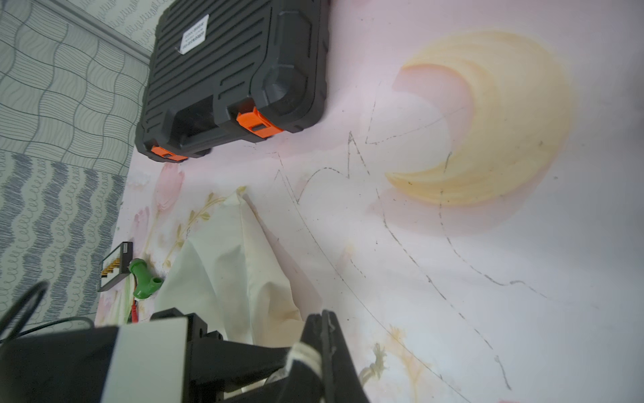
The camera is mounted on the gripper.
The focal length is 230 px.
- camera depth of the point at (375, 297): 21.2 centimeters
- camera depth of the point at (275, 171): 31.1 centimeters
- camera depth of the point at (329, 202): 25.7 centimeters
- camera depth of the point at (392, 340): 19.9 centimeters
